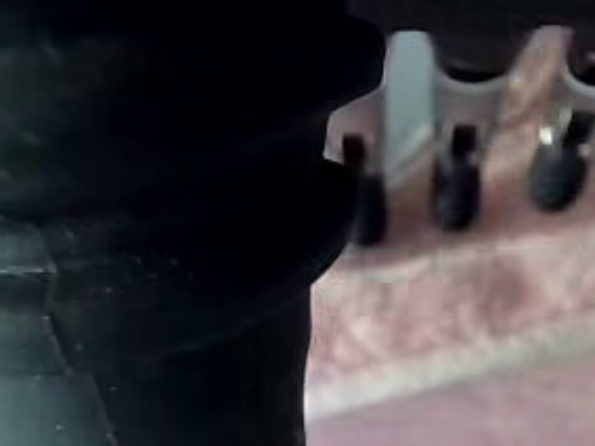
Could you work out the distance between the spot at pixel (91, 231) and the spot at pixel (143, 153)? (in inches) 0.3 in
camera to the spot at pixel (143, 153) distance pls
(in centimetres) 5.4 cm
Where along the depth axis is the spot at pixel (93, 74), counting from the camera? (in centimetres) 5.1 cm
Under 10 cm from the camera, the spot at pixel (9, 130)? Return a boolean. true
